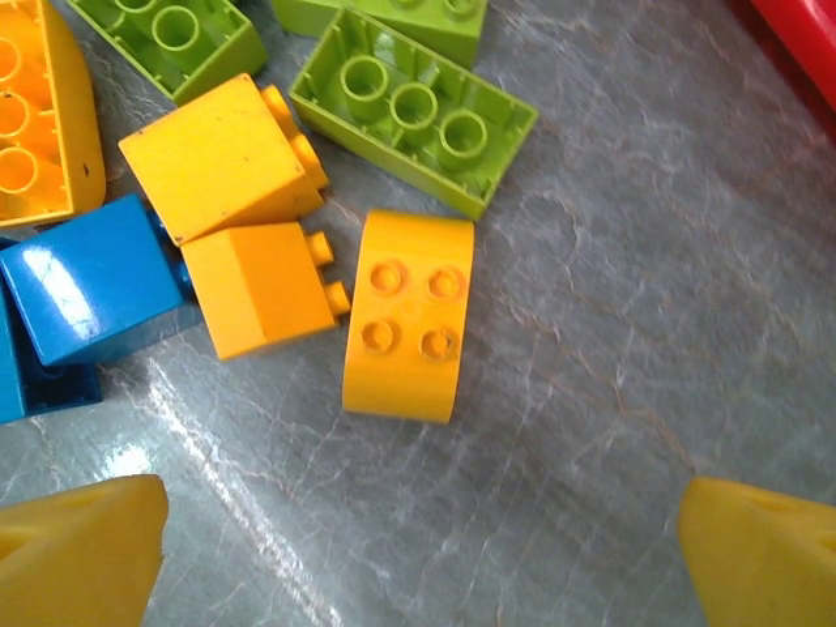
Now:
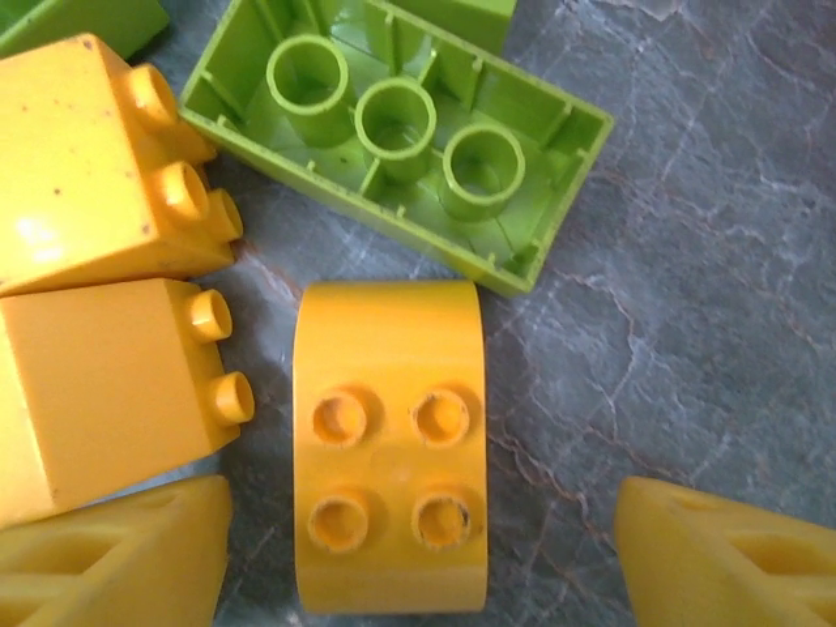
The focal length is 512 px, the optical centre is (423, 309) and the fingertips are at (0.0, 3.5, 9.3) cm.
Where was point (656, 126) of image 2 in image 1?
[575, 94]
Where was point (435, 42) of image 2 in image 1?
[438, 63]
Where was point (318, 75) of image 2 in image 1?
[366, 79]
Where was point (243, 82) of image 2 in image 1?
[321, 82]
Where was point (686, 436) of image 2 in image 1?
[616, 285]
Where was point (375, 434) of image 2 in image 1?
[403, 289]
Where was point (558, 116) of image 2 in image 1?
[507, 109]
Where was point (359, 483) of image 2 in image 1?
[390, 316]
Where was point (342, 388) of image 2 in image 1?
[388, 260]
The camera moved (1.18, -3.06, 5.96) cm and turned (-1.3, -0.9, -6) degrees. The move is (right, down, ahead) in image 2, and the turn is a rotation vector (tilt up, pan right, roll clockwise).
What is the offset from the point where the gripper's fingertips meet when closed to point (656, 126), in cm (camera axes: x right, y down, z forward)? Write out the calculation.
In image 1: (575, 94)
Lens distortion: small
Without the rotation = (575, 94) rotated by (1.3, 0.9, 6) degrees = (608, 97)
Parallax in x = 608 − 656 = -48 px
Pixels from centre = 608 − 423 = 185 px
Depth = (focal length × move right − pixels from centre × move ahead) / parallax = (512 × 1.18 − 185 × 5.96) / (-48) = (604.16 − 1102.6) / (-48) = -498.44 / (-48) = 10.4 cm
Right of the camera = (x − centre x) × depth / focal length = (656 − 423) × 10.4 / 512 = 4.7 cm
Down from the camera = (y − centre y) × depth / focal length = (126 − 309) × 10.4 / 512 = -3.7 cm
From the fingertips = (right, down, depth) − fingertips = (4.7, -3.7, 10.4) − (0.0, 3.5, 9.3) = (4.7, -7.2, 1.1) cm
Is that point where the fingertips would close? no
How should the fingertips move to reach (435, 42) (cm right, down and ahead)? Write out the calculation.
In image 1: (438, 63)
Lens distortion: small
Without the rotation = (438, 63) rotated by (1.3, 0.9, 6) degrees = (473, 52)
Parallax in x = 473 − 435 = 38 px
Pixels from centre = 473 − 423 = 50 px
Depth = (focal length × move right − pixels from centre × move ahead) / parallax = (512 × 1.18 − 50 × 5.96) / 38 = (604.16 − 298) / 38 = 306.16 / 38 = 8.1 cm
Right of the camera = (x − centre x) × depth / focal length = (435 − 423) × 8.1 / 512 = 0.2 cm
Down from the camera = (y − centre y) × depth / focal length = (42 − 309) × 8.1 / 512 = -4.2 cm
From the fingertips = (right, down, depth) − fingertips = (0.2, -4.2, 8.1) − (0.0, 3.5, 9.3) = (0.2, -7.7, -1.2) cm
Is that point where the fingertips would close? no
